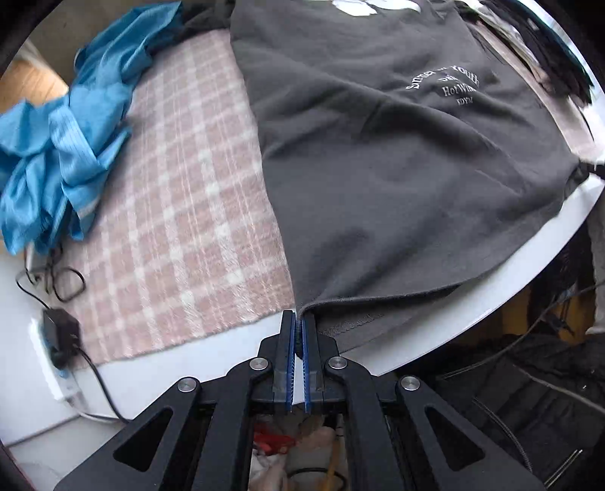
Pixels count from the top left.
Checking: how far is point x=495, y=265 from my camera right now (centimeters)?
about 13 cm

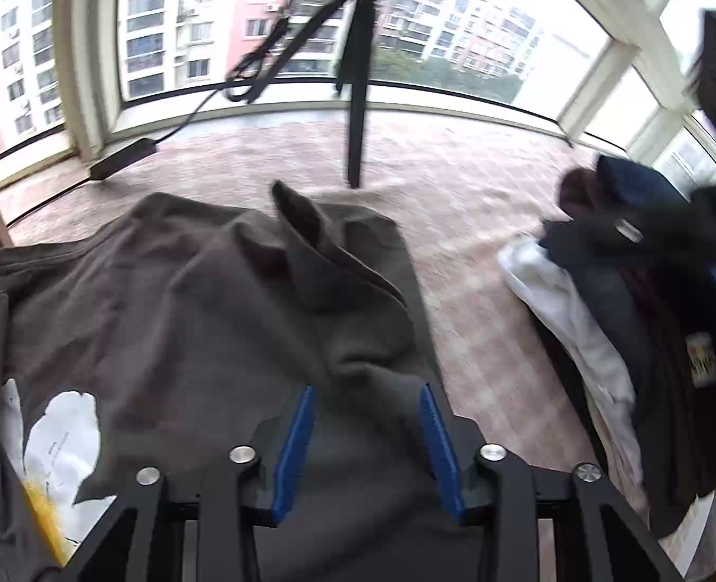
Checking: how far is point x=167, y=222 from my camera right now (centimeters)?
about 20 cm

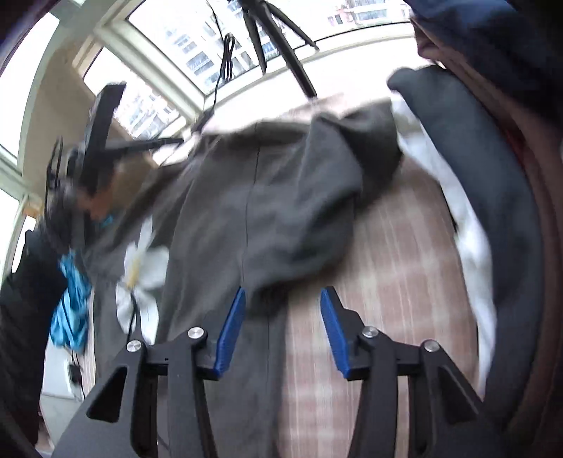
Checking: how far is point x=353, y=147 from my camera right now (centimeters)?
about 16 cm

